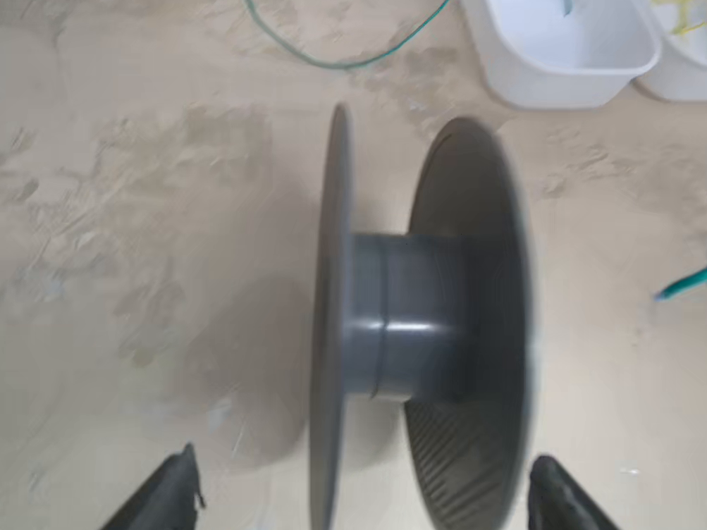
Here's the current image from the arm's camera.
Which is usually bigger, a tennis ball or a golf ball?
A tennis ball
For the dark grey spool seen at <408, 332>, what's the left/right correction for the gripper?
right: 2.2 cm
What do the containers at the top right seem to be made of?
They seem to be made of white plastic.
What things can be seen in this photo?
There is a grey spool, two white containers, a thin green wire, a teal pointed object at the right edge, and dark gripper fingers at the bottom.
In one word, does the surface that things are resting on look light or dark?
Light
